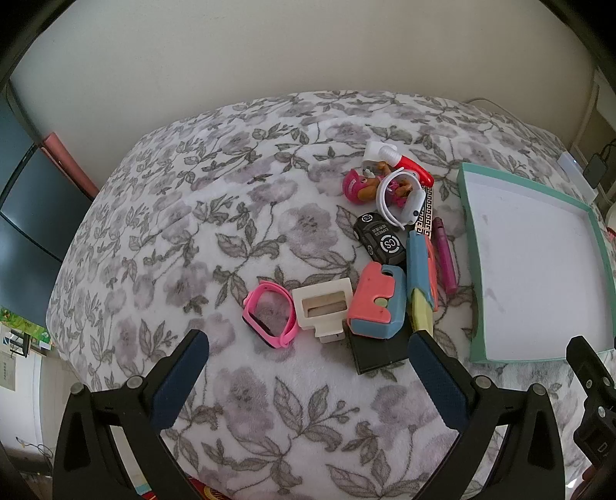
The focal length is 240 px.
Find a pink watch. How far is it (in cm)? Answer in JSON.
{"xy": [270, 314], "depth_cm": 23.0}
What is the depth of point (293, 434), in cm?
17.3
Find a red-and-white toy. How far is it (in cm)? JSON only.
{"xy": [400, 162], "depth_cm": 24.0}
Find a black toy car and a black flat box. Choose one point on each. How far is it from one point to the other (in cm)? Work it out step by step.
Black toy car: at (379, 239), depth ≈ 21.5 cm
Black flat box: at (379, 352), depth ≈ 16.8 cm
Gap in the image plane ≈ 9.3 cm
Depth gap = 21.5 - 16.8 = 4.7 cm
Distance = √(gap in the image plane² + depth gap²) = √(9.3² + 4.7²) = 10.4 cm
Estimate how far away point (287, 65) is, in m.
0.404
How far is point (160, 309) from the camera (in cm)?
25.8
